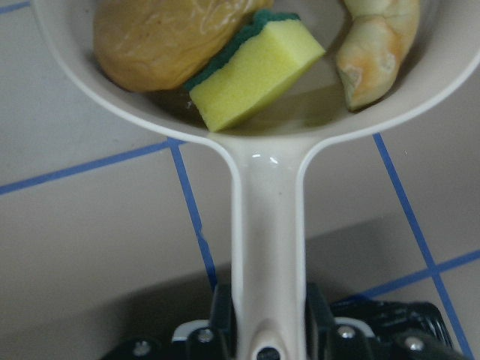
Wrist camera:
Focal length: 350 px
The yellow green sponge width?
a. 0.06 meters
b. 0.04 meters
b.
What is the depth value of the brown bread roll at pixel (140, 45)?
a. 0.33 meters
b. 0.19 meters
b.
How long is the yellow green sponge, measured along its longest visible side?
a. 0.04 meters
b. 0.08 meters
b.
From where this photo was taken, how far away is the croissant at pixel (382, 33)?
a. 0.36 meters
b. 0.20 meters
b.
